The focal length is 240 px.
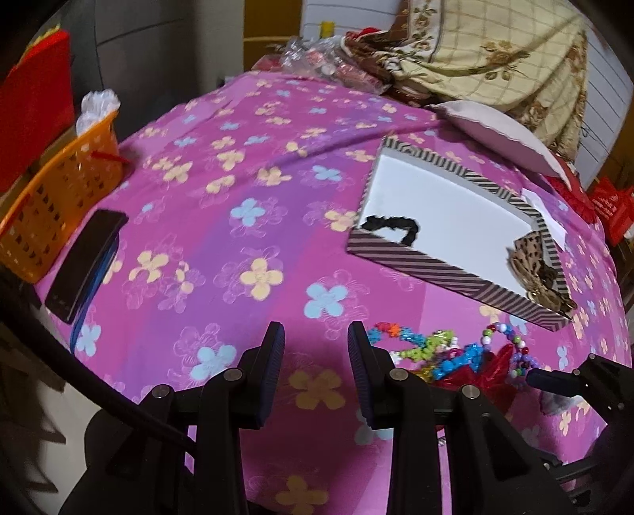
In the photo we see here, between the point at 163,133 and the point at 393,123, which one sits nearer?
the point at 163,133

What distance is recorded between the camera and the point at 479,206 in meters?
0.327

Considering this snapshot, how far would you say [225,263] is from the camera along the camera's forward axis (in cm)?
22.6

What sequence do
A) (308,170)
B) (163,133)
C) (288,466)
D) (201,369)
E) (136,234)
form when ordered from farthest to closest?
1. (163,133)
2. (308,170)
3. (136,234)
4. (201,369)
5. (288,466)

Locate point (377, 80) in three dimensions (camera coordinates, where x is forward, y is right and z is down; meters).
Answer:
(0.670, 0.214, -0.666)

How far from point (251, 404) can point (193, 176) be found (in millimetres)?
314

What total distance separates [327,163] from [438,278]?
0.224m

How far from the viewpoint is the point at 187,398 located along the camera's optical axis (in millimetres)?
67

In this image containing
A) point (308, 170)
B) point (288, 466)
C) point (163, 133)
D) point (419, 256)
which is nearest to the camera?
point (288, 466)

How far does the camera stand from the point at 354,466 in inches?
5.41

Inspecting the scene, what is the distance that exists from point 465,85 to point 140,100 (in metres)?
1.386

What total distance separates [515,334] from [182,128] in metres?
0.652

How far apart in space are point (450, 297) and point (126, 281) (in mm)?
346

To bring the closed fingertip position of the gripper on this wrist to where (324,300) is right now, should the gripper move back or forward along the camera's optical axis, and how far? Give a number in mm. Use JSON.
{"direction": "forward", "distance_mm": 85}

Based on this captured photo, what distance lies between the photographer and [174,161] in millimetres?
321

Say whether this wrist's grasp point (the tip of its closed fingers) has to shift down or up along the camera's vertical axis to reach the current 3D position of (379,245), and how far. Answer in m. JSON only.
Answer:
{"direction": "up", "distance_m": 0.054}

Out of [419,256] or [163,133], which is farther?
[163,133]

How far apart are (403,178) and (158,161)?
0.404 metres

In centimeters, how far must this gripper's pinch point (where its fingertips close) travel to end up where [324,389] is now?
7.4

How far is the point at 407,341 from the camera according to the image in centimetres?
19.9

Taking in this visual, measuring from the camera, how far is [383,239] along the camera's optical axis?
213 millimetres

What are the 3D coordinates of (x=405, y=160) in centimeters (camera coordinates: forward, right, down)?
(35.8, 14.5, -17.4)

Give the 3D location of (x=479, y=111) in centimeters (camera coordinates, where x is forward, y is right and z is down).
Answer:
(39.8, 38.6, -36.8)

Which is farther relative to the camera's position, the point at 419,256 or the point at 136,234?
the point at 136,234

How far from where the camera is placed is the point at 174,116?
0.432 m

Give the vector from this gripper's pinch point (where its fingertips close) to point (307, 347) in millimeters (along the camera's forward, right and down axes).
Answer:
(60, -8, 32)

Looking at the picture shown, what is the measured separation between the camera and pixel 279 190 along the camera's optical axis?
0.291 m
